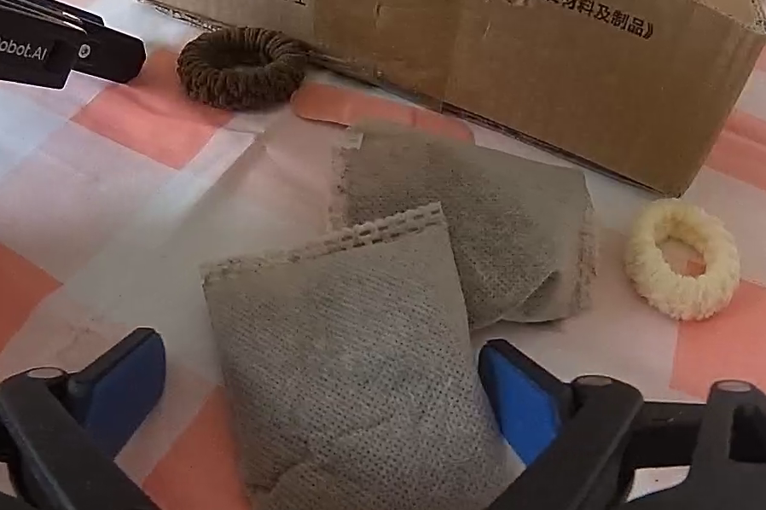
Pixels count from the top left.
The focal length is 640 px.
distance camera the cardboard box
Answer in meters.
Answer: Around 0.186 m.
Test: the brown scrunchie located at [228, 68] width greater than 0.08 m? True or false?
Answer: False.
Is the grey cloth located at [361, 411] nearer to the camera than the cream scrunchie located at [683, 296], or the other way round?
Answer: The grey cloth.
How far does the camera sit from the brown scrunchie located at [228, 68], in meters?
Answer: Around 0.226 m.
